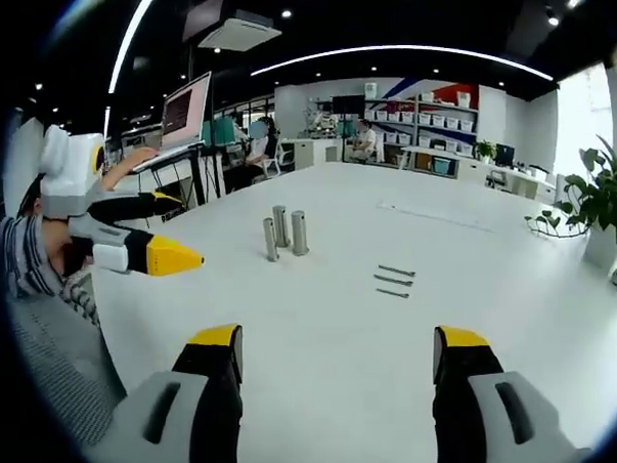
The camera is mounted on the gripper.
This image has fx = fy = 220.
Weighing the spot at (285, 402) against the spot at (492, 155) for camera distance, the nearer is the spot at (285, 402).
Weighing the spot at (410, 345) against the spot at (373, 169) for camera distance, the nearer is the spot at (410, 345).
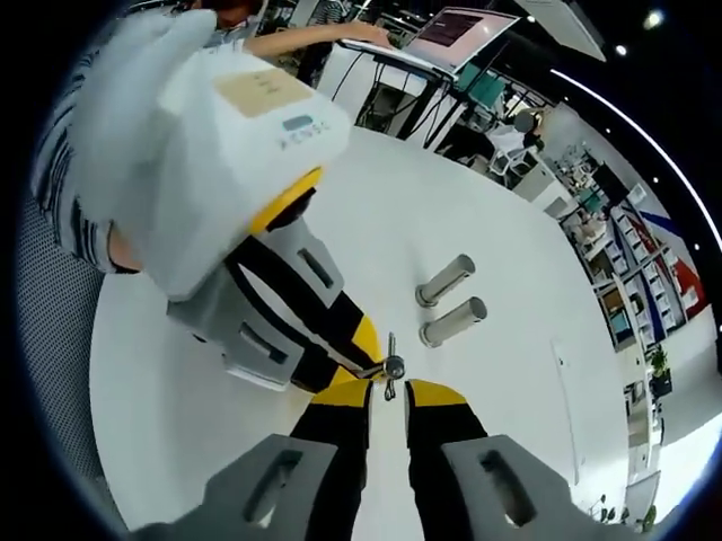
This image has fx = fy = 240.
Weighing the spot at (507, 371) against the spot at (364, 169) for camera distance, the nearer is the spot at (507, 371).
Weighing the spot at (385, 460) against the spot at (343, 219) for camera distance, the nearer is the spot at (385, 460).
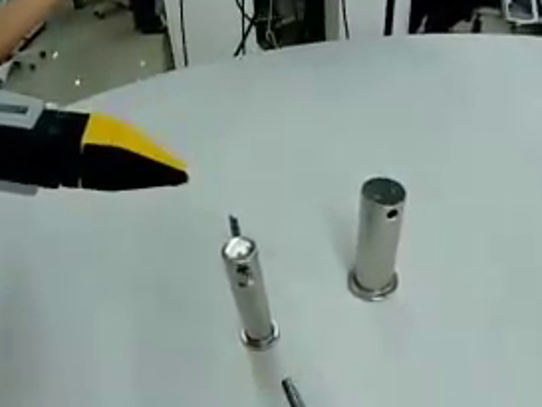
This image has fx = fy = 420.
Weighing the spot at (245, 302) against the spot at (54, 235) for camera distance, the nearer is the spot at (245, 302).
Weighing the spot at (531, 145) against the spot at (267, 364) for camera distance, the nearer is the spot at (267, 364).
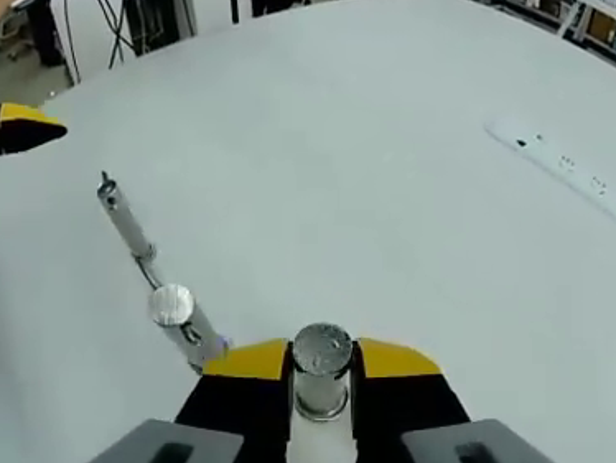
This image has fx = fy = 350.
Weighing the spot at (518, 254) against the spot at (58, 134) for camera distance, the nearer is the spot at (58, 134).
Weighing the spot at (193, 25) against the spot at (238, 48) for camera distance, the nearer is the spot at (238, 48).
